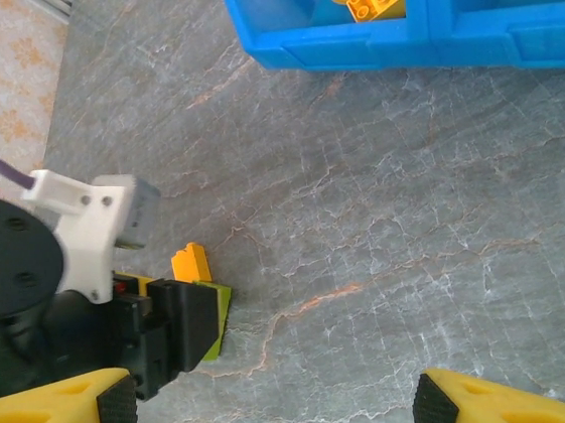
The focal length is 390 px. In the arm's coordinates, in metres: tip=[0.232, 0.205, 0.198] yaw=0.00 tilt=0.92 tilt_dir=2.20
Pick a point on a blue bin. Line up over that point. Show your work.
Blue bin: at (287, 34)
Spot straight below the gripper: (462, 356)
Gap right in the picture ~ -0.080 m
Gap up in the picture ~ 0.228 m
Picture right, in the arm's axes = (cos(yaw), sin(yaw)) = (cos(0.00), sin(0.00)) = (1.000, 0.000)
Picture up, in the arm's axes = (-sin(yaw), cos(yaw)) = (0.000, 1.000)
Move = gap right * picture right + gap up * picture up = -0.080 * (1.000, 0.000) + 0.228 * (0.000, 1.000) = (-0.080, 0.228) m
Goal = tip + move = (0.232, 0.205) + (-0.080, 0.228) = (0.152, 0.433) m
Length of the move = sqrt((-0.080)**2 + 0.228**2) = 0.242 m
Lined up to begin with (within 0.02 m)? 0.242 >= 0.02, so no
